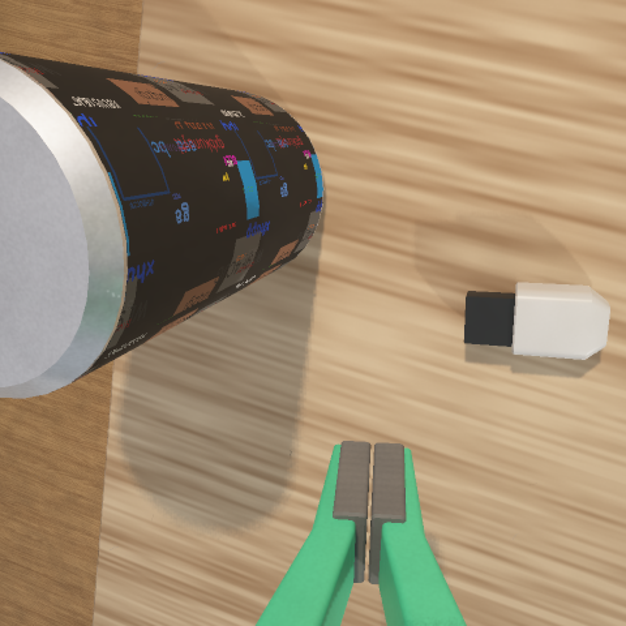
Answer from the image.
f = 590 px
- Give the fingertip-relative position of the plug located at <539, 320>, gripper frame.
- right: 0.052 metres, up: 0.007 metres, forward: 0.067 metres
- Which way should I jog the tool to line it up with the can located at <55, 209>, left or right?
- left
- If I wanted my jaws lined up with the surface at <472, 157>, how far would I slide sideways?
- right: 0.030 metres
- Tell me whether the jaws would still fall short of the surface at <287, 95> once pushed 0.076 metres along their axis. Yes or no?
- yes
- teleop check: sideways distance from claw to the surface at <287, 95>?
- left: 0.034 metres
- Looking at the wrist feed, should the fingers be moved up or down to point at the can located at <55, 209>?
- up
- What's the distance to the can located at <55, 209> from the camera position?
- 0.099 metres
- by how far is the surface at <287, 95> above or below the gripper axis in the wrist cam image
- up: 0.070 metres
